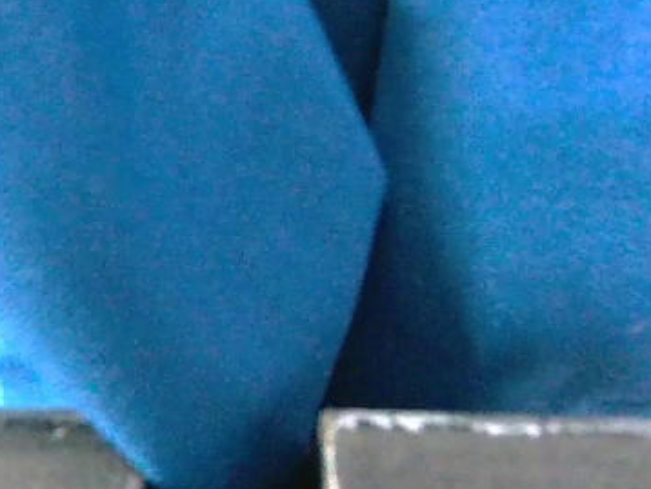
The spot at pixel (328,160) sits 3 inches from the camera.
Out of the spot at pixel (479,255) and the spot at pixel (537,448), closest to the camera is the spot at pixel (537,448).
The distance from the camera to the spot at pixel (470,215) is 4 inches.
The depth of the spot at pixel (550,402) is 4 inches.
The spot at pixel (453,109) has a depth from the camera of 3 inches.
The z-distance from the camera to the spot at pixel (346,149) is 3 inches.
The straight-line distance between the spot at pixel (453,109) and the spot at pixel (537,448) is 2 inches.
